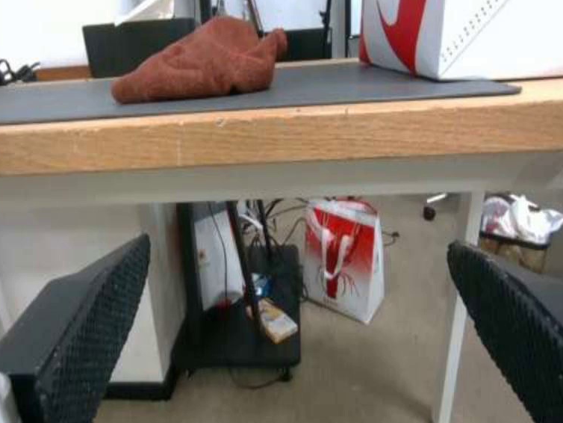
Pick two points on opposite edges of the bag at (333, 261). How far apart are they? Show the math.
Real size: about 31.8 cm
Edge pixels: (303, 261), (383, 261)
Apparent size = 383 - 303 = 80 px
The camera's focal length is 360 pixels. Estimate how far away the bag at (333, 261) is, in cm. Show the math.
Distance = focal length * real size / apparent size = 360 * 31.8 / 80 = 143.1 cm
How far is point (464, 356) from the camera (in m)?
1.22
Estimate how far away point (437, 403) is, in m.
1.01
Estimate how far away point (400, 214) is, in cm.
207.9
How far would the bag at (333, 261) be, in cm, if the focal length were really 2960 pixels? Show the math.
Distance = focal length * real size / apparent size = 2960 * 31.8 / 80 = 1176.6 cm
